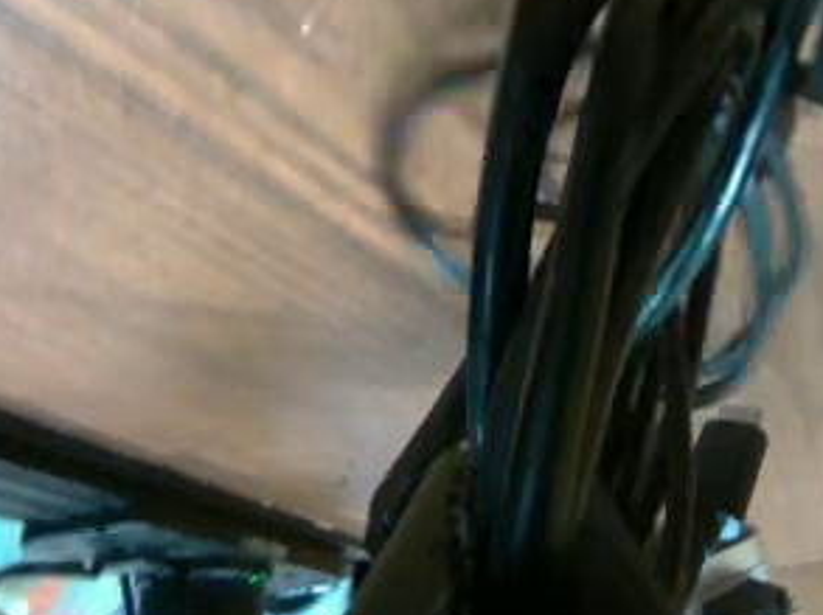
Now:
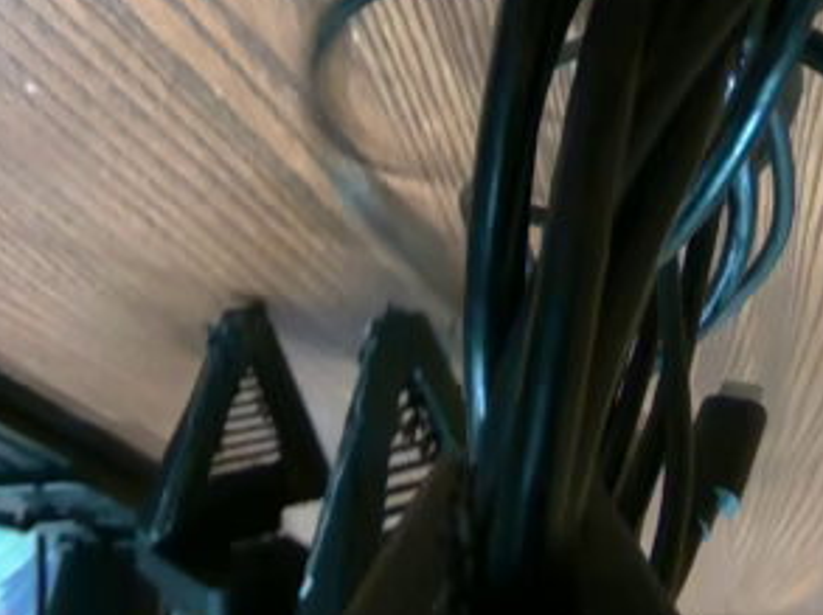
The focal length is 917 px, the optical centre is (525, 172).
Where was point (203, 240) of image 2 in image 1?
[206, 271]
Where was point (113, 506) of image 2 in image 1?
[182, 539]
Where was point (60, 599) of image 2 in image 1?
out of view
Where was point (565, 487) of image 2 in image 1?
on the gripper
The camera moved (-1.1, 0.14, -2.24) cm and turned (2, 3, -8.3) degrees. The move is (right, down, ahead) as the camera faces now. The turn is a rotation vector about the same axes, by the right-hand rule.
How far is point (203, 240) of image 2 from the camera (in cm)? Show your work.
Match in image 1: (206, 271)
Lens distortion: small
With the camera's turn undone = (206, 271) rotated by (-2, -3, 8.3) degrees = (136, 254)
Shift in x = 136 − 203 = -67 px
Pixels from centre = 136 − 525 = -389 px
Depth = (focal length × move right − pixels from centre × move ahead) / shift = (917 × (-1.1) − (-389) × (-2.24)) / (-67) = (-1008.7 − 871.36) / (-67) = -1880.06 / (-67) = 28.1 cm
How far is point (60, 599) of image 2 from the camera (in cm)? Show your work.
Match in image 1: out of view, so can't triangulate
Depth by eye ≈ 42.8 cm
